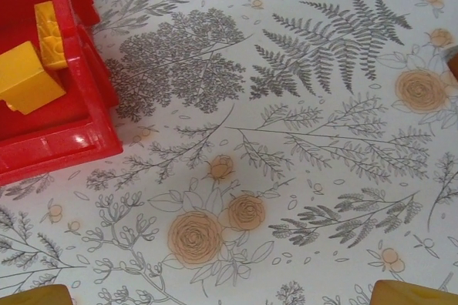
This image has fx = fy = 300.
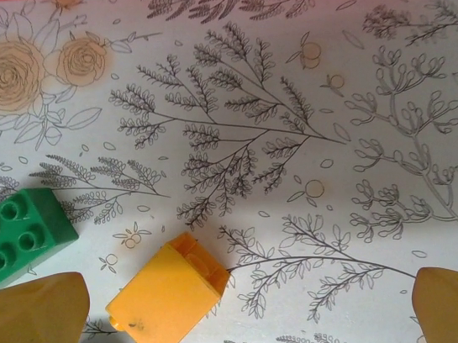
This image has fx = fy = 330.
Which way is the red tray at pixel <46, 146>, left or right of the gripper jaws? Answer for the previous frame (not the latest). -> Left.
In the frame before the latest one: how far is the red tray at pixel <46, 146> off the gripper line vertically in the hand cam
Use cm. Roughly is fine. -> 1 cm up.
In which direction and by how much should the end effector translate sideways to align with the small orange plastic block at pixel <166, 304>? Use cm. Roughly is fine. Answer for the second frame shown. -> 3 cm left.
